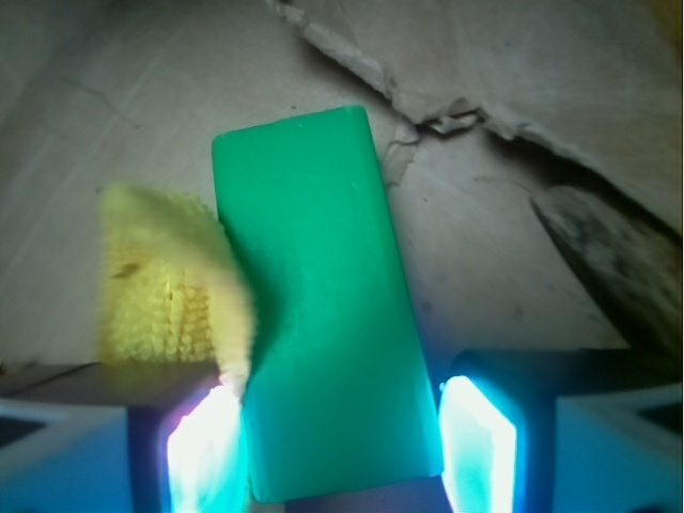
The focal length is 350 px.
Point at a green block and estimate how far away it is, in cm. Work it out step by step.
Position in the image: (321, 310)
Edges: (290, 119), (350, 490)
Apparent size = √((350 - 290)² + (490 - 119)²) = 376 px
Physical size ≈ 6.8 cm
Depth = focal length × physical size / apparent size = 350 × 6.8 / 376 = 6.3 cm
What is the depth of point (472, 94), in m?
0.08
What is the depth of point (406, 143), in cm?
7.7
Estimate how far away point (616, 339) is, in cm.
7.0
